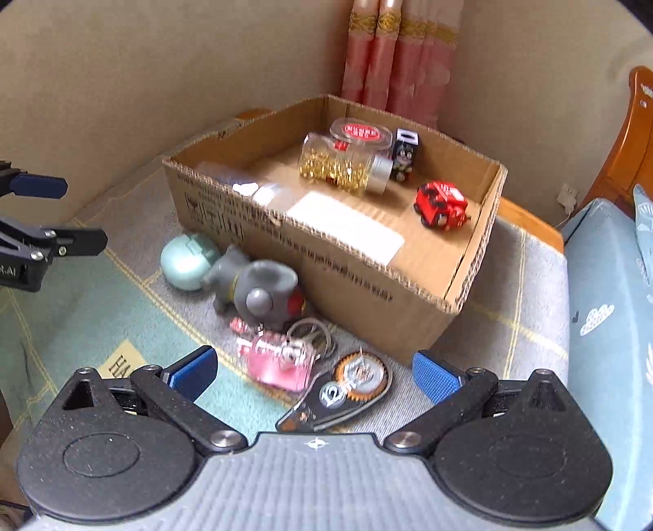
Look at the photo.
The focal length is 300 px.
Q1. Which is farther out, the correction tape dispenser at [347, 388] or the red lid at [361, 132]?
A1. The red lid.

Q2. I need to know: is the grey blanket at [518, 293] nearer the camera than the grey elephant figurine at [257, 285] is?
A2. Nope.

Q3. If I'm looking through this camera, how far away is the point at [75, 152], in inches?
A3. 10.1 in.

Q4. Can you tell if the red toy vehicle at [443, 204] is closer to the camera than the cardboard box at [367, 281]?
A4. Nope.

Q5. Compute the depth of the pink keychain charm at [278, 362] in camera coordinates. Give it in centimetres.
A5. 18.3 cm.

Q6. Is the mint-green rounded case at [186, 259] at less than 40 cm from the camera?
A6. Yep.

